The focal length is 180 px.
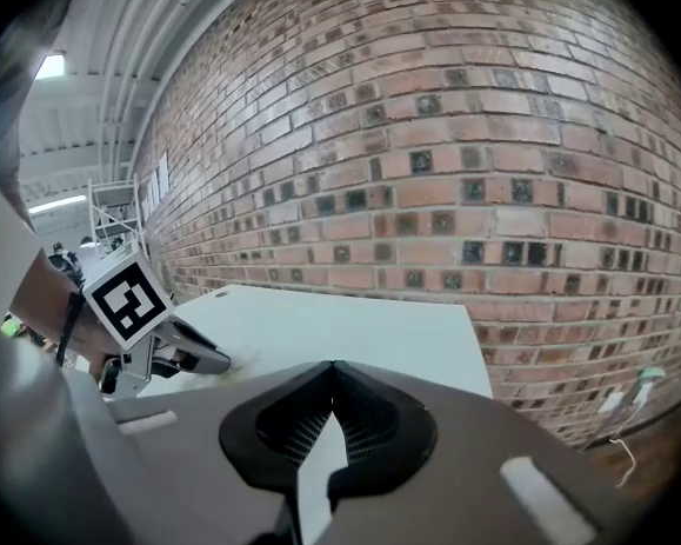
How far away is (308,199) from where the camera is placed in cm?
42.0

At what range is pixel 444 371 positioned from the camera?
18.4 cm

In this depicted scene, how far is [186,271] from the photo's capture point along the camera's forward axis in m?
0.92

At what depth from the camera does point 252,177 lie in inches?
18.71

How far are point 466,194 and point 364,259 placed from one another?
250 mm

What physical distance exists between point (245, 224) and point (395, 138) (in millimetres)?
511

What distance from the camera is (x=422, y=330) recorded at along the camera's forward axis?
0.893 ft

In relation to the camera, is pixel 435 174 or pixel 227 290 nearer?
pixel 435 174

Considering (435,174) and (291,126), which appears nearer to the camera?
(435,174)

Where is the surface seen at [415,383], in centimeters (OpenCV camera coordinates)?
(3.6, 5.2, 7.2)

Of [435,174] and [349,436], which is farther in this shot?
[435,174]

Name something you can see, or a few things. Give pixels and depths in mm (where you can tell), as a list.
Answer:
- brick wall (483, 155)
- table (354, 325): 315 mm

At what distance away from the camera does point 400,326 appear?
293 millimetres

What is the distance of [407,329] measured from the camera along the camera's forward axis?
0.28 metres

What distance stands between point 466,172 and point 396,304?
298 millimetres

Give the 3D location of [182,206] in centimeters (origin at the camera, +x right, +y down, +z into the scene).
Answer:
(-86.0, -36.7, 73.5)

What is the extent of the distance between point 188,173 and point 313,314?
940mm

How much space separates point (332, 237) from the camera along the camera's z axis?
0.42 m
